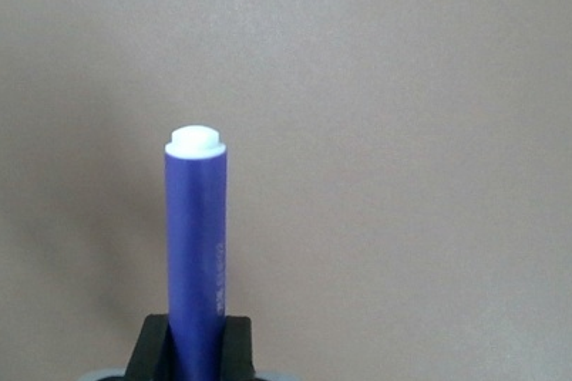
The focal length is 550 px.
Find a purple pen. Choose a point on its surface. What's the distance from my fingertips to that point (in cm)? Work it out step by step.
Where the fingertips would meet: at (196, 351), depth ≈ 16.4 cm
Purple pen: at (197, 265), depth ≈ 14.1 cm
Forward = object depth - fingertip depth = 14.1 - 16.4 = -2.3 cm
Right of the fingertips ≈ 0.2 cm
Down from the fingertips ≈ -3.1 cm
Distance = √(forward² + right² + down²) = √((-2.3)² + 0.2² + (-3.1)²) = 3.9 cm
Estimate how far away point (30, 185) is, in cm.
31.6
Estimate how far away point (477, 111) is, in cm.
33.2
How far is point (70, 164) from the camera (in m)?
0.316
